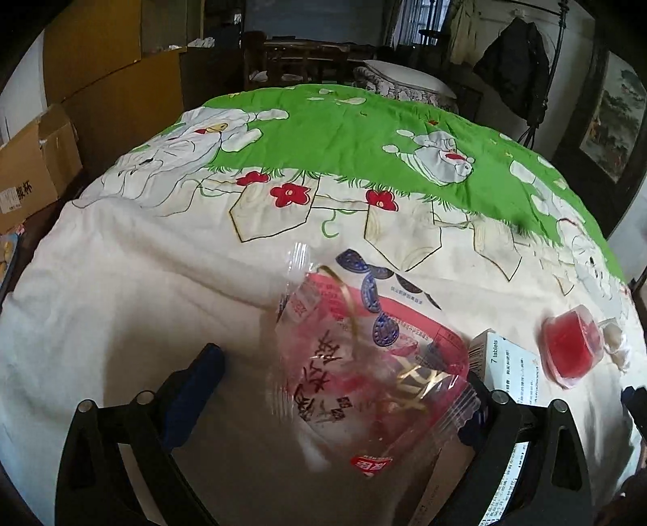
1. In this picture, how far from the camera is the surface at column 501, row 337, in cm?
Estimated at 9.4 cm.
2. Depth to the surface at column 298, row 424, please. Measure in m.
That's 0.086 m.
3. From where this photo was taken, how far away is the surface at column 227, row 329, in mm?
Maybe 107 mm.
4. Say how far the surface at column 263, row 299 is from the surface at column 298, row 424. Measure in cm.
About 6.0 cm apart.
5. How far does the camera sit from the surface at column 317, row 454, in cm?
It's about 7.8 cm away.
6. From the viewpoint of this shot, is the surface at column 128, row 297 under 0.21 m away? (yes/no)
Yes.
